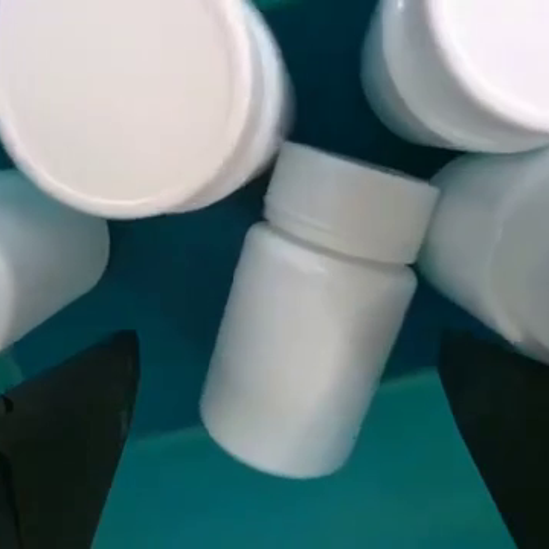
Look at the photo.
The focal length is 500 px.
Input: Up or down, and how much, to bring the fingers in line with the white ribbed cap seen at (346, 205) in the wrist camera picture?
1) 1.4 inches up 2) 1.4 inches down
Output: 1) 1.4 inches up
Input: Give the lateral move that would center the gripper on the white ribbed cap seen at (346, 205).
Output: 0.2 inches right
